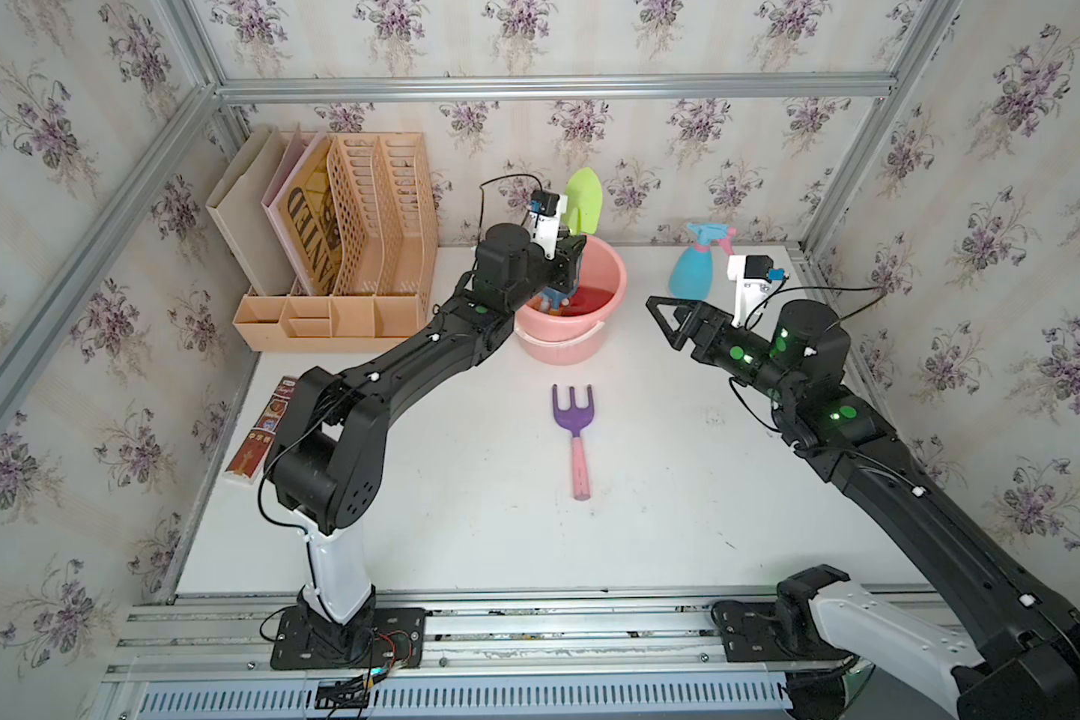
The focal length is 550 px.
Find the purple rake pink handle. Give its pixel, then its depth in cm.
(576, 416), 95.4 cm
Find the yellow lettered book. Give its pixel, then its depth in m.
(302, 210), 0.949 m
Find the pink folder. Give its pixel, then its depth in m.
(299, 152), 0.950 m
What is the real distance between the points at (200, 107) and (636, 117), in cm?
75.6
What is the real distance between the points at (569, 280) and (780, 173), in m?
0.640
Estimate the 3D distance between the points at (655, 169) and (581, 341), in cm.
45.8
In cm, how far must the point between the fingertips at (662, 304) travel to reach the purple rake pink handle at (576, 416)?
31.2
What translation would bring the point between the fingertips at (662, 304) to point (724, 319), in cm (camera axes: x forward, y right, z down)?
-10.0, 4.8, 1.6
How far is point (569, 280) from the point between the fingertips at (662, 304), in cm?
13.2
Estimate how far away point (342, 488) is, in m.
0.483
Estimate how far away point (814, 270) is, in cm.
125.9
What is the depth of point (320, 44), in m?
0.936
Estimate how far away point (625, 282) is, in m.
0.932
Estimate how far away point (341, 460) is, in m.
0.486
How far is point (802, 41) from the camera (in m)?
0.940
